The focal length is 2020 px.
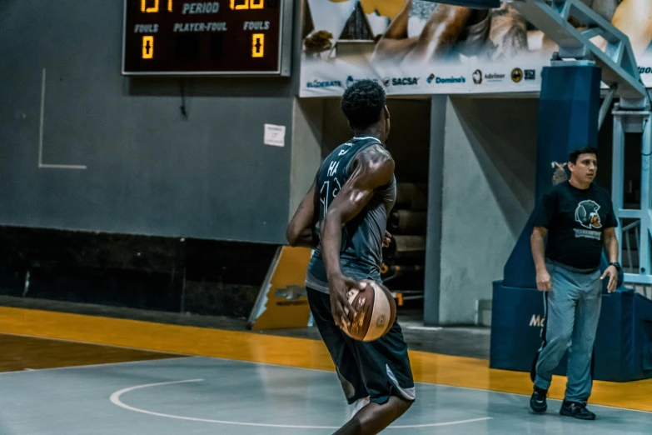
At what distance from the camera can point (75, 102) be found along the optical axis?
31.5 m

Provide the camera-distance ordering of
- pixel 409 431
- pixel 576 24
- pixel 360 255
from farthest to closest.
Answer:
pixel 576 24 → pixel 409 431 → pixel 360 255

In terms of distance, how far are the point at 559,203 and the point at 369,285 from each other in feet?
23.2

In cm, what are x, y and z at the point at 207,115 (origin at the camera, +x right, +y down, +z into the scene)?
(-171, -148, 2930)

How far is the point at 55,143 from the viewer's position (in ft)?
104

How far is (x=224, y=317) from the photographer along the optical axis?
2784 centimetres

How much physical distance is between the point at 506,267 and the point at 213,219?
32.8 feet

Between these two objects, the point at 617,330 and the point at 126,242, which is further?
the point at 126,242

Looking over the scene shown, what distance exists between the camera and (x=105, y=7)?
3064cm

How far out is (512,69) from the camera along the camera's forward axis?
969 inches

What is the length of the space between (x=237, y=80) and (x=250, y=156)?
111 cm

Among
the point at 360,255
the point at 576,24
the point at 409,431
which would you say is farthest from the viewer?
the point at 576,24

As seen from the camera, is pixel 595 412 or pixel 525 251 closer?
pixel 595 412

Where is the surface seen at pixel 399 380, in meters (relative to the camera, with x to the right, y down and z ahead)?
(0.36, 0.80, 9.90)

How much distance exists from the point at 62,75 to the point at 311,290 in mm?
22103

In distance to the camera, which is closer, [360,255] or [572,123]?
[360,255]

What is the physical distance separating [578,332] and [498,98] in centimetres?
1148

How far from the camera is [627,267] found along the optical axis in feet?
94.7

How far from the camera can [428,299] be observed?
26.5 metres

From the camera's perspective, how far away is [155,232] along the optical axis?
3008 cm

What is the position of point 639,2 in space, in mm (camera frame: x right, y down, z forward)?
(3597, -2457, 23179)

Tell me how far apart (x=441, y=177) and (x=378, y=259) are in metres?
16.3

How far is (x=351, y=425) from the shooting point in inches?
382
